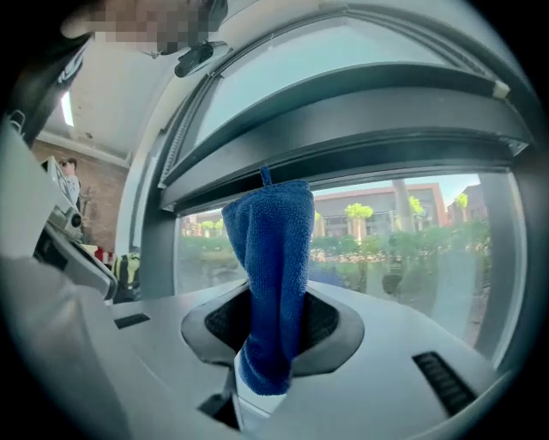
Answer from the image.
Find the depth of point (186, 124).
Around 425mm

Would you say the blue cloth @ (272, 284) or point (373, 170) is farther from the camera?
Point (373, 170)

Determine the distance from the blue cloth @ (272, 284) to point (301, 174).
Around 146mm

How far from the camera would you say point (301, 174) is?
Around 173mm

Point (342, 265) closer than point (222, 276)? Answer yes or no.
Yes

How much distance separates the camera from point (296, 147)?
Around 121mm

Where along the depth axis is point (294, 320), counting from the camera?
Around 67mm

